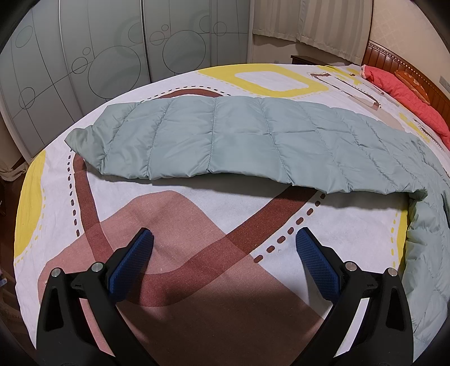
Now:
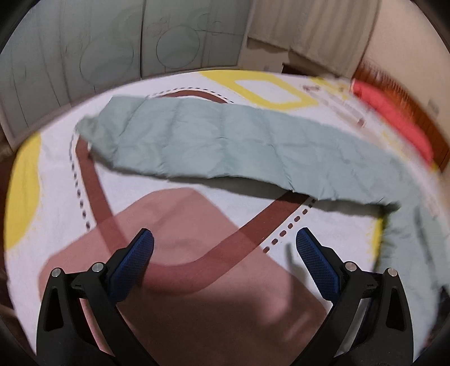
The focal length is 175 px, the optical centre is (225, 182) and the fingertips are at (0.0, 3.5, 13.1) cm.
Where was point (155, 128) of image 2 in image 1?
[141, 130]
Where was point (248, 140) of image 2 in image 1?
[241, 132]
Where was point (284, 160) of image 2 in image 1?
[283, 149]
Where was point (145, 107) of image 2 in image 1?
[135, 111]
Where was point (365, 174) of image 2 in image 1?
[384, 160]
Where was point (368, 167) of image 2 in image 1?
[387, 152]
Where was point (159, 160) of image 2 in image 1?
[142, 163]
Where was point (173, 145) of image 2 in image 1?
[158, 145]
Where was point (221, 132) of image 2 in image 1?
[211, 126]
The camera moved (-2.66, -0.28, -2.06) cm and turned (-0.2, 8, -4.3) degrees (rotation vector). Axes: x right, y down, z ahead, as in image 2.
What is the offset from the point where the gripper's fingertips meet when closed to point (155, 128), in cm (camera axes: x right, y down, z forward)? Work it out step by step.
Same point in image 1: (141, 130)
Lens distortion: significant, but it mostly cancels in the depth
With the camera's turn undone = (141, 130) rotated by (0.2, -8, 4.3) degrees = (113, 117)
Shift in x = 113 - 155 = -42 px
Pixels from centre = 113 - 225 = -112 px
Depth = (focal length · move right - pixels from centre · move ahead) / shift = (175 · (-2.66) - (-112) · (-2.06)) / (-42) = (-465.5 - 230.72) / (-42) = -696.22 / (-42) = 16.6 cm
Right of the camera ≈ -7.3 cm
Down from the camera ≈ -5.7 cm
From the fingertips = (right, down, depth) - fingertips = (-7.3, -5.7, 16.6) - (0.0, 3.5, 13.1) = (-7.3, -9.2, 3.5) cm
Would closing now pinch that exact spot? no
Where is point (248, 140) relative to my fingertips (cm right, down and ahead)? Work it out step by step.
Same point in image 1: (241, 132)
Lens distortion: small
With the camera's turn undone = (241, 132) rotated by (0.2, -8, 4.3) degrees = (220, 132)
Shift in x = 220 - 248 = -28 px
Pixels from centre = 220 - 225 = -5 px
Depth = (focal length · move right - pixels from centre · move ahead) / shift = (175 · (-2.66) - (-5) · (-2.06)) / (-28) = (-465.5 - 10.3) / (-28) = -475.8 / (-28) = 17.0 cm
Right of the camera = (x - centre x) · depth / focal length = (248 - 225) · 17.0 / 175 = 2.2 cm
Down from the camera = (y - centre y) · depth / focal length = (140 - 182) · 17.0 / 175 = -4.1 cm
From the fingertips = (right, down, depth) - fingertips = (2.2, -4.1, 17.0) - (0.0, 3.5, 13.1) = (2.2, -7.6, 3.9) cm
Would closing now pinch that exact spot? no
